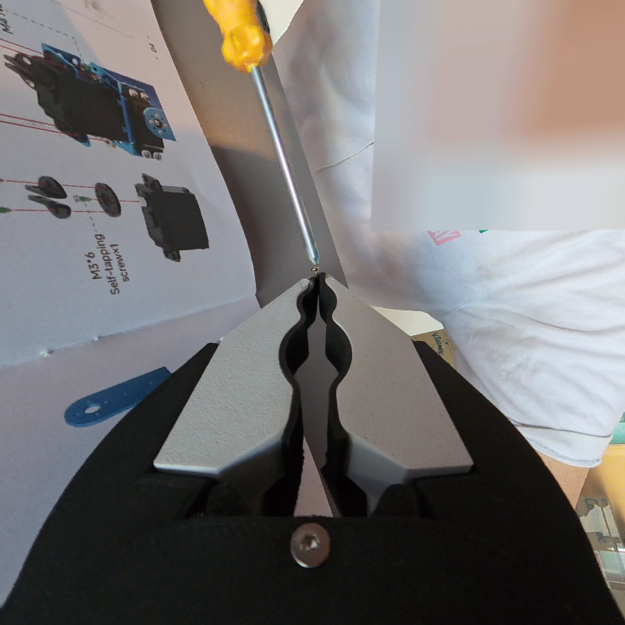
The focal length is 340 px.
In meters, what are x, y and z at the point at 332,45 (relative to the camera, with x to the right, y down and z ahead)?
(0.016, -0.208, 0.262)

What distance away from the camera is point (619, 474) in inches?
118.93

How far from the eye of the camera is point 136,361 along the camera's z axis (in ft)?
0.313

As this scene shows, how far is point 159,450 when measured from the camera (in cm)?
6.9

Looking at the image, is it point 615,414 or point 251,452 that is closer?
point 251,452

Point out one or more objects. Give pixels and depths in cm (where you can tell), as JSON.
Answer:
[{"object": "large white instruction sheet", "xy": [27, 277], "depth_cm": 8.1}, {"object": "tiny dark screw", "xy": [315, 268]}, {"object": "screwdriver", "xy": [242, 25], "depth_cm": 11.0}, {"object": "grey table", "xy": [223, 168], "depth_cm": 15.1}]

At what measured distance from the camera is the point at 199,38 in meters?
0.160

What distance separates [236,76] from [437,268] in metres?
0.206

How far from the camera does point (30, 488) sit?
71 millimetres

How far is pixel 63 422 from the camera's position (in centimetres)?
7.9

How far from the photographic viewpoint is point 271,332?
10.1cm

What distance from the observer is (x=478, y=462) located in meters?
0.065

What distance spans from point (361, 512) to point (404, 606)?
5.36 inches

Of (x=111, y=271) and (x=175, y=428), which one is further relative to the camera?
(x=111, y=271)

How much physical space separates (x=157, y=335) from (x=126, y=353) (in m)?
0.011

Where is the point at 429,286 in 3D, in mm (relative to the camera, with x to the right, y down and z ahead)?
(107, -24, 306)

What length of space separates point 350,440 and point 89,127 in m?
0.117
